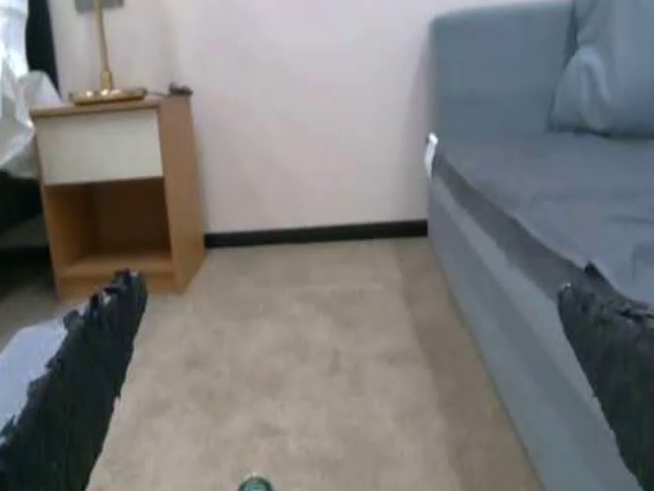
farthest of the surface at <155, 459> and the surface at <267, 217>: the surface at <267, 217>
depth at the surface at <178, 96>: 5.2 ft
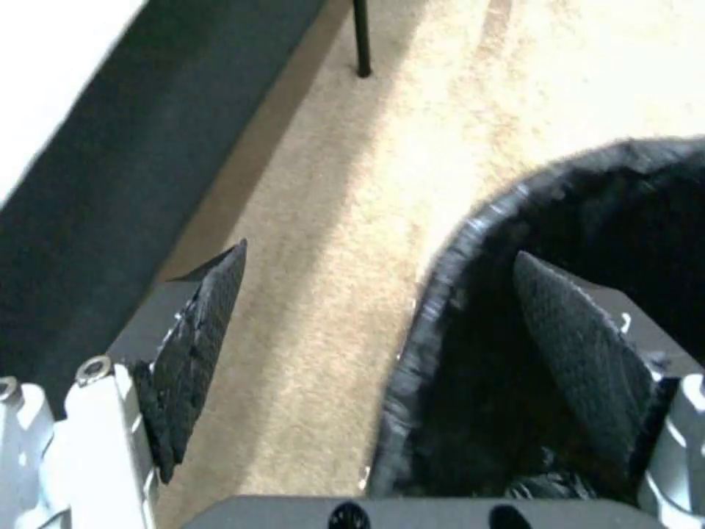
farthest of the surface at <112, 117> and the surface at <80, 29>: the surface at <112, 117>
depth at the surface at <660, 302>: 0.6 ft
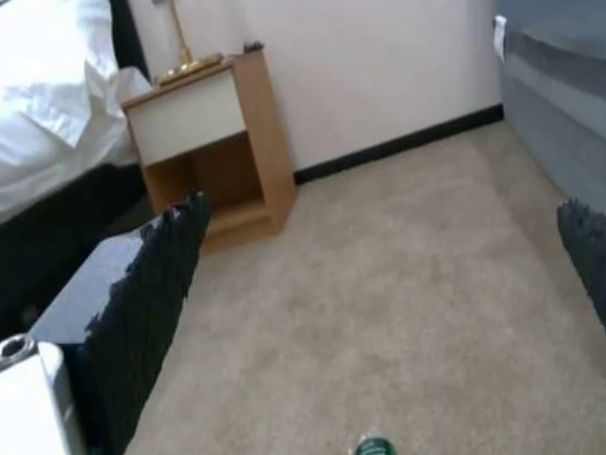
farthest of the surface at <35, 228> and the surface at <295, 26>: the surface at <295, 26>
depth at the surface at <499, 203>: 3.3 ft
